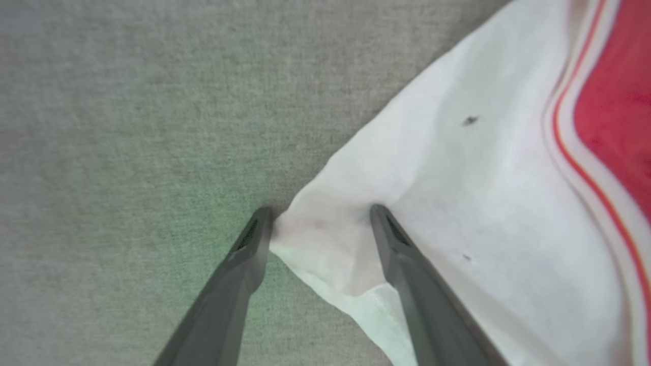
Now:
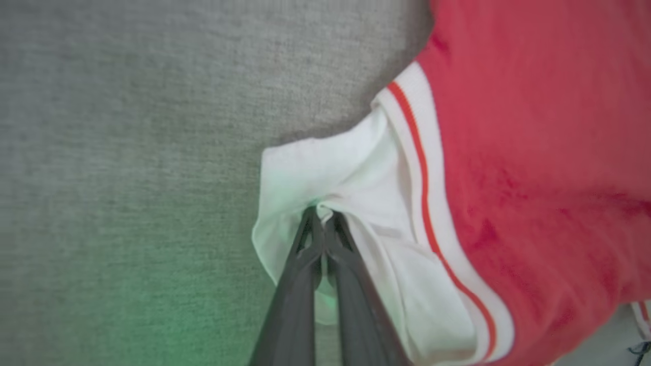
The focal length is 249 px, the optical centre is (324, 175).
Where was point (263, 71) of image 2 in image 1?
[281, 348]
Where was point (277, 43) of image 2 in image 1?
[288, 335]
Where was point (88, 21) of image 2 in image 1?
[170, 334]
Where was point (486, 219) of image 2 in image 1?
out of view
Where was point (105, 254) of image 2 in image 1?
out of view
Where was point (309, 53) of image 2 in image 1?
[311, 337]
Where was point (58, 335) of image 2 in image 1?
out of view
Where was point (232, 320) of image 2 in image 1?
out of view
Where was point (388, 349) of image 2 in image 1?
on the gripper
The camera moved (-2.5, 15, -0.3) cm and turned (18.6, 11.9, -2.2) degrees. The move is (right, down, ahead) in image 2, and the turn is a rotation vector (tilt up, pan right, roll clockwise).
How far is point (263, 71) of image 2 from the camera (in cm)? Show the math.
In image 1: (281, 348)
Lens distortion: small
Corrected for the turn = (281, 348) rotated by (-18.6, -11.9, 2.2) degrees = (183, 531)
Disparity in y = 531 - 71 = 460 px
Pixels from centre = 531 - 175 = 356 px
Depth = (focal length * move down - pixels from centre * move ahead) / disparity = (249 * 15 - 356 * (-0.3)) / 460 = (3735 - (-106.8)) / 460 = 3841.8 / 460 = 8.4 cm
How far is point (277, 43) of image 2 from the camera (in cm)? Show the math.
In image 1: (288, 335)
Lens distortion: small
Corrected for the turn = (288, 335) rotated by (-18.6, -11.9, 2.2) degrees = (197, 503)
Disparity in y = 503 - 43 = 460 px
Pixels from centre = 503 - 175 = 328 px
Depth = (focal length * move down - pixels from centre * move ahead) / disparity = (249 * 15 - 328 * (-0.3)) / 460 = (3735 - (-98.4)) / 460 = 3833.4 / 460 = 8.3 cm
